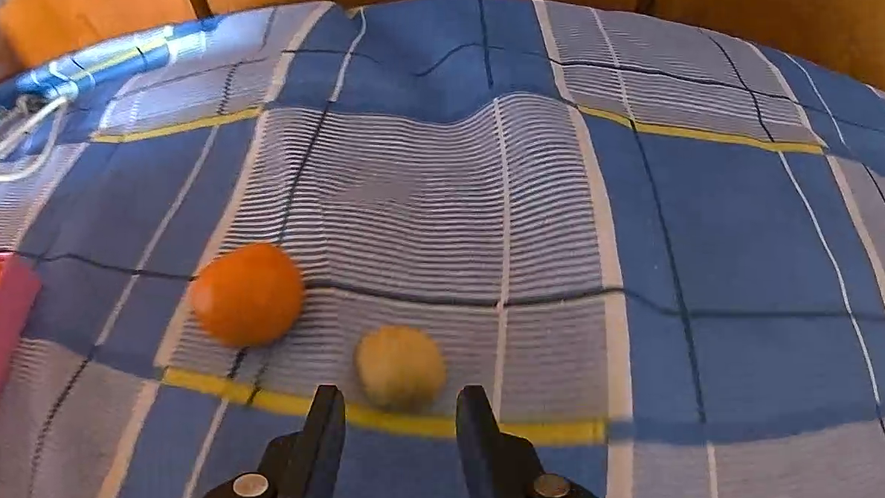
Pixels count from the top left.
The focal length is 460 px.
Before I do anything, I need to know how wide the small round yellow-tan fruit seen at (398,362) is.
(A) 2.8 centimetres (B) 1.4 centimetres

(A) 2.8 centimetres

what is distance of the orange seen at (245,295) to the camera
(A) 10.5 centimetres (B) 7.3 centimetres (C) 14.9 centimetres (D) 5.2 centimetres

(C) 14.9 centimetres

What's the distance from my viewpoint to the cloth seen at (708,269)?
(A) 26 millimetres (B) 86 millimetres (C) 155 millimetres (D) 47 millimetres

(C) 155 millimetres

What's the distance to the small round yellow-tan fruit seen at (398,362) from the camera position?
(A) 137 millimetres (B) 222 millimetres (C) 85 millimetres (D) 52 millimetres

(A) 137 millimetres

